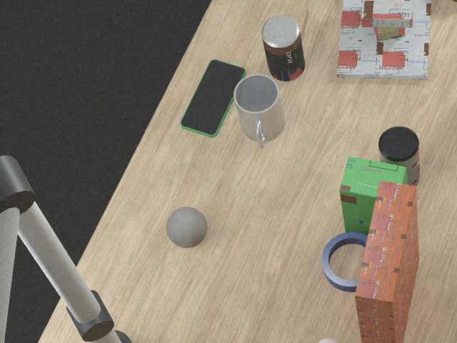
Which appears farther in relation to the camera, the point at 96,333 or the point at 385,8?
the point at 385,8

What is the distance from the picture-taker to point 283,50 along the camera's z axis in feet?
8.048

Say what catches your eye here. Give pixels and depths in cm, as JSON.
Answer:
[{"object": "ball", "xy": [186, 227], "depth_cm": 237.2}, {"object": "can", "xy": [283, 48], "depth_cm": 244.7}]

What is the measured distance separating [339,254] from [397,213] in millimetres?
303

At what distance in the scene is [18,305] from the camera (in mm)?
3211

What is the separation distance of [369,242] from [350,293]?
11.17 inches

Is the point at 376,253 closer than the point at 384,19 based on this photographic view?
Yes

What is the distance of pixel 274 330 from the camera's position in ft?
7.674

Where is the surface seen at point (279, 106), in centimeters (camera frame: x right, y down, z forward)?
(8.7, -11.0, 244.1)

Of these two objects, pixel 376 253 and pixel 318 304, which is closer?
pixel 376 253

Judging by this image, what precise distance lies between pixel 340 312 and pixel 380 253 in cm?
28.9

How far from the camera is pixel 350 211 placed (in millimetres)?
2312

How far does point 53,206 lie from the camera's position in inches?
130.46

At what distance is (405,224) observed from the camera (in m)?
2.089

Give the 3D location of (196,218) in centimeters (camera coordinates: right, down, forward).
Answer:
(-5.4, 7.8, 238.0)

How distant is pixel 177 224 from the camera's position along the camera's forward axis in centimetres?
237.5

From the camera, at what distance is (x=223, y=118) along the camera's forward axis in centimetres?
252.5

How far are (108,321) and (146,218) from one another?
0.330m
